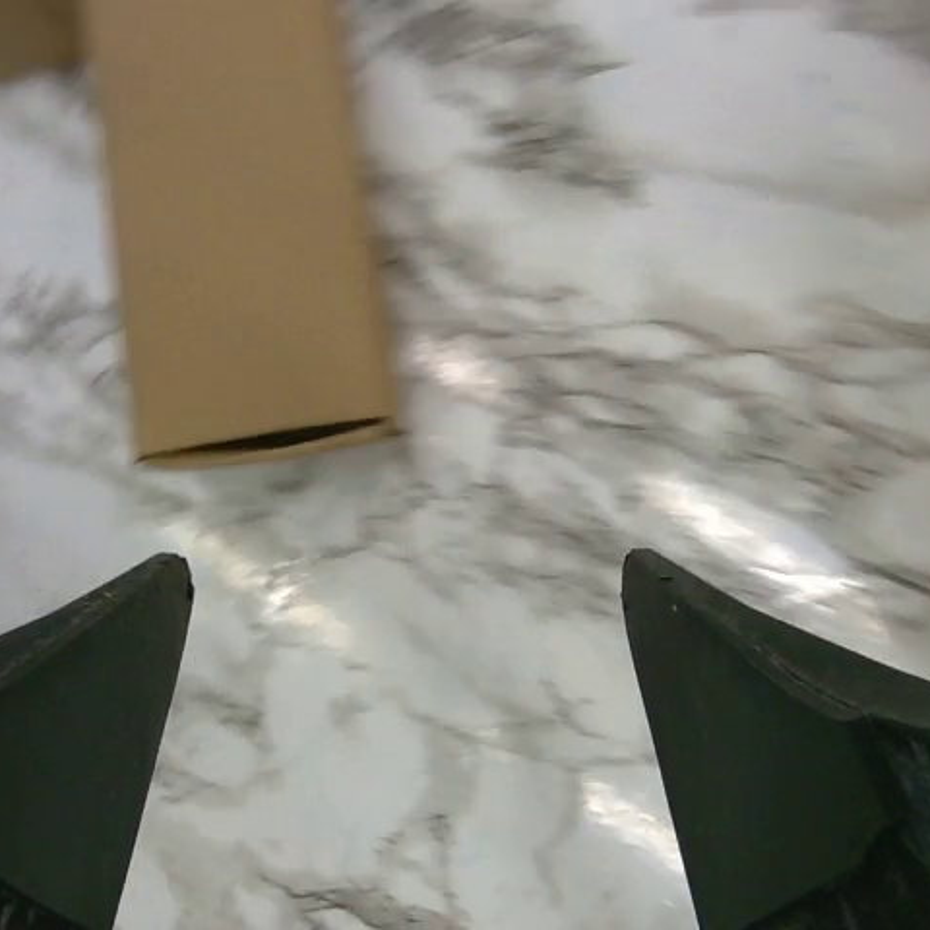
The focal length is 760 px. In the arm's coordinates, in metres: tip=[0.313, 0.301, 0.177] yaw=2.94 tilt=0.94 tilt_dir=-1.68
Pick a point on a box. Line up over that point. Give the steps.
Box: pixel (254, 314)
Going straight down, the gripper lands at: (466, 541)
Error right in the picture ≈ -0.070 m
Error up in the picture ≈ 0.082 m
Picture right, in the arm's axes = (cos(yaw), sin(yaw)) = (cos(2.94), sin(2.94)) = (-0.980, 0.200)
Picture up, in the arm's axes = (-sin(yaw), cos(yaw)) = (-0.200, -0.980)
Move = error right × picture right + error up × picture up = -0.070 × (-0.980, 0.200) + 0.082 × (-0.200, -0.980) = (0.052, -0.094) m
Goal = tip + move = (0.313, 0.301) + (0.052, -0.094) = (0.365, 0.207) m
Distance to move = √(0.052² + (-0.094)²) = 0.107 m
Lined up already (within 0.02 m)? 0.107 ≥ 0.02, so no
